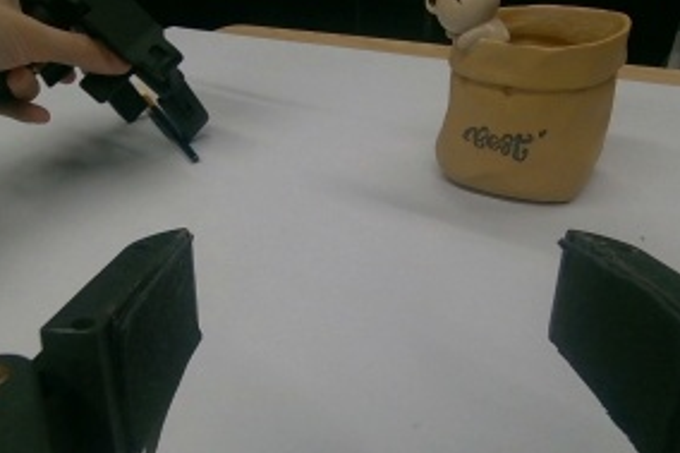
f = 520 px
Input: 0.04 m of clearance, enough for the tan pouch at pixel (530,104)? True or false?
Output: False
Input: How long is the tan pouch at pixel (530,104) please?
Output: 0.101 m
